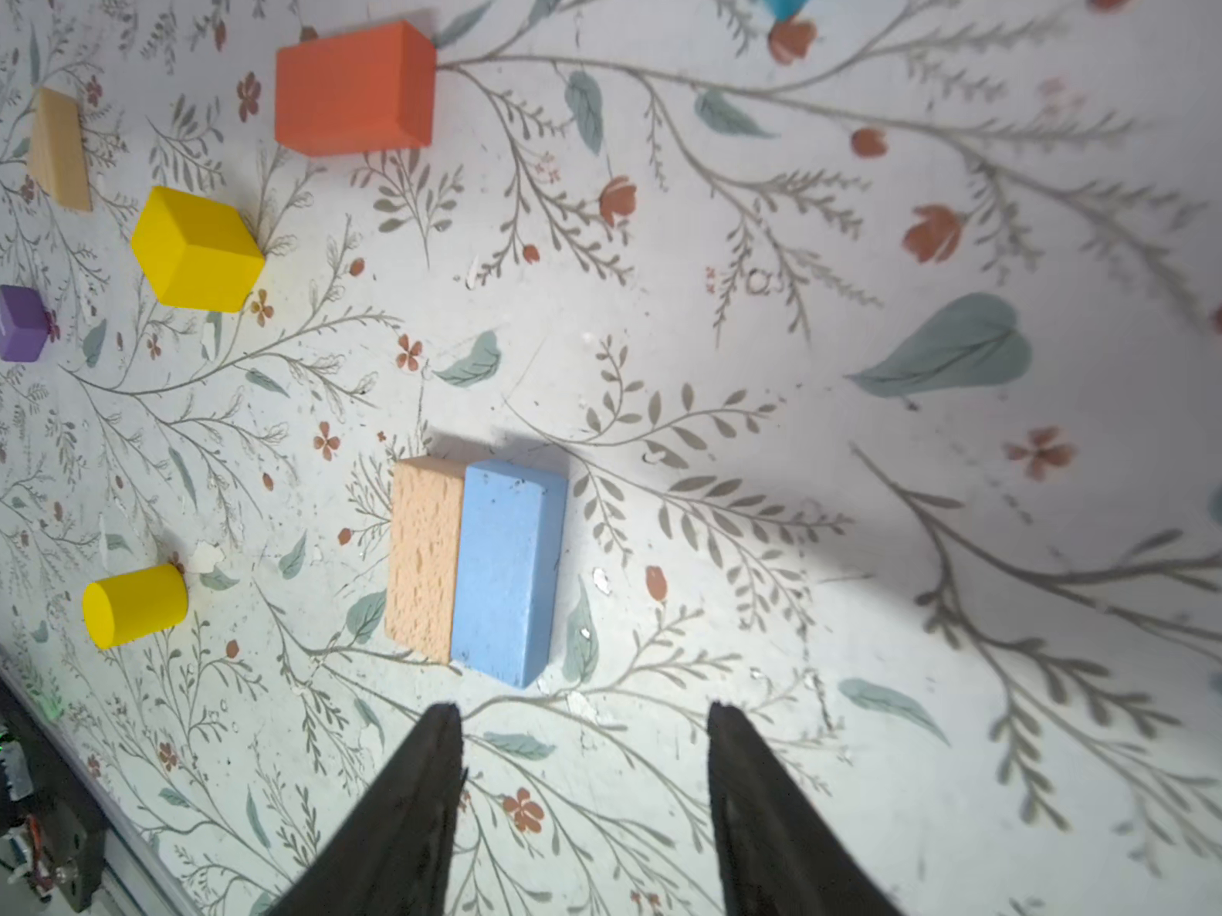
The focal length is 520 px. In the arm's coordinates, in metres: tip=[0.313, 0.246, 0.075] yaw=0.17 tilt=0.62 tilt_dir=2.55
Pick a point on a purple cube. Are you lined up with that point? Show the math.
Purple cube: pixel (18, 322)
Where the gripper would land if it went straight down: (675, 618)
Error right in the image ≈ -0.376 m
Error up in the image ≈ 0.102 m
Image right, in the arm's axes = (cos(yaw), sin(yaw)) = (cos(0.17), sin(0.17)) = (0.986, 0.169)
Image up, in the arm's axes = (-sin(yaw), cos(yaw)) = (-0.169, 0.986)
Move = error right × image right + error up × image up = -0.376 × (0.986, 0.169) + 0.102 × (-0.169, 0.986) = (-0.388, 0.037) m
New position = tip + move = (0.313, 0.246) + (-0.388, 0.037) = (-0.075, 0.283) m
Length of the move = √((-0.388)² + 0.037²) = 0.390 m
Lined up (within 0.02 m)? 0.390 ≥ 0.02, so no
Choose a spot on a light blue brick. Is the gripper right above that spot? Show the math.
Light blue brick: pixel (510, 567)
Where the gripper would land if it went straight down: (675, 618)
Error right in the image ≈ -0.045 m
Error up in the image ≈ 0.012 m
Image right, in the arm's axes = (cos(yaw), sin(yaw)) = (cos(0.17), sin(0.17)) = (0.986, 0.169)
Image up, in the arm's axes = (-sin(yaw), cos(yaw)) = (-0.169, 0.986)
Move = error right × image right + error up × image up = -0.045 × (0.986, 0.169) + 0.012 × (-0.169, 0.986) = (-0.046, 0.004) m
New position = tip + move = (0.313, 0.246) + (-0.046, 0.004) = (0.267, 0.250) m
Length of the move = √((-0.046)² + 0.004²) = 0.046 m
Lined up (within 0.02 m)? 0.046 ≥ 0.02, so no
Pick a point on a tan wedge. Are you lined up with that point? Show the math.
Tan wedge: pixel (59, 150)
Where the gripper would land if it went straight down: (675, 618)
Error right in the image ≈ -0.316 m
Error up in the image ≈ 0.179 m
Image right, in the arm's axes = (cos(yaw), sin(yaw)) = (cos(0.17), sin(0.17)) = (0.986, 0.169)
Image up, in the arm's axes = (-sin(yaw), cos(yaw)) = (-0.169, 0.986)
Move = error right × image right + error up × image up = -0.316 × (0.986, 0.169) + 0.179 × (-0.169, 0.986) = (-0.342, 0.123) m
New position = tip + move = (0.313, 0.246) + (-0.342, 0.123) = (-0.029, 0.369) m
Length of the move = √((-0.342)² + 0.123²) = 0.363 m
Lined up (within 0.02 m)? 0.363 ≥ 0.02, so no
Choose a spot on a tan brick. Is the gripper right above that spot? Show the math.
Tan brick: pixel (421, 559)
Where the gripper would land if it went straight down: (675, 618)
Error right in the image ≈ -0.080 m
Error up in the image ≈ 0.010 m
Image right, in the arm's axes = (cos(yaw), sin(yaw)) = (cos(0.17), sin(0.17)) = (0.986, 0.169)
Image up, in the arm's axes = (-sin(yaw), cos(yaw)) = (-0.169, 0.986)
Move = error right × image right + error up × image up = -0.080 × (0.986, 0.169) + 0.010 × (-0.169, 0.986) = (-0.081, -0.004) m
New position = tip + move = (0.313, 0.246) + (-0.081, -0.004) = (0.232, 0.242) m
Length of the move = √((-0.081)² + (-0.004)²) = 0.081 m
Lined up (within 0.02 m)? 0.081 ≥ 0.02, so no
